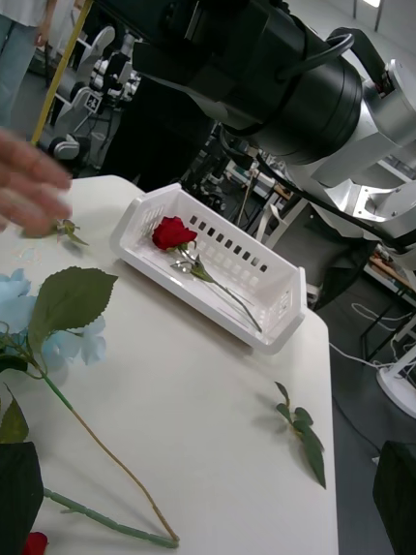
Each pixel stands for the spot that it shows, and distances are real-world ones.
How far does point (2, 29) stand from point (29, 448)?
105.00 inches

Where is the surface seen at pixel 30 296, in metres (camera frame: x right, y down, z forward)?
(-0.170, 0.018, 0.364)

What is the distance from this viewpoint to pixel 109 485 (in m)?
0.370

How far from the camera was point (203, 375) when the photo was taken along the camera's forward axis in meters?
0.580

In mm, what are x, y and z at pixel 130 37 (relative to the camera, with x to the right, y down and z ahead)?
(-437, -1349, 2072)

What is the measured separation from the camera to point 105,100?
2.114 metres

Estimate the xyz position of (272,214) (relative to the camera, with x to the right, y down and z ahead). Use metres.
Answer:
(0.387, -0.380, 2.278)

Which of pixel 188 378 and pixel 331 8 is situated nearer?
pixel 188 378

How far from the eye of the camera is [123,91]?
84.94 inches

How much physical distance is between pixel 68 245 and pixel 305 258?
1.700 metres

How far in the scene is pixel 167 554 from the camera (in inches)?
13.75

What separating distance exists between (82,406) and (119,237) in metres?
0.325

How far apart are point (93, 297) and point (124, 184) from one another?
72.5 cm

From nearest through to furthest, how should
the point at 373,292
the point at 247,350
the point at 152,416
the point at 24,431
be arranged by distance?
1. the point at 24,431
2. the point at 152,416
3. the point at 247,350
4. the point at 373,292

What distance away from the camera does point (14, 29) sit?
7.040ft

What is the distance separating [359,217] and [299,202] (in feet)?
5.612

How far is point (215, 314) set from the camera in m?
0.677

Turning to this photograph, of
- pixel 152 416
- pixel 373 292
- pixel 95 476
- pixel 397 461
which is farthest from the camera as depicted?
pixel 373 292

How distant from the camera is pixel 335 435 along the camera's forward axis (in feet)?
6.705

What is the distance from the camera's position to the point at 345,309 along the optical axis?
3.807 meters

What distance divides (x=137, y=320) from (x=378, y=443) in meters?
2.140

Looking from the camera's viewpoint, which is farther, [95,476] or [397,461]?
[95,476]

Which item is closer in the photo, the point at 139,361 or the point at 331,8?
the point at 139,361
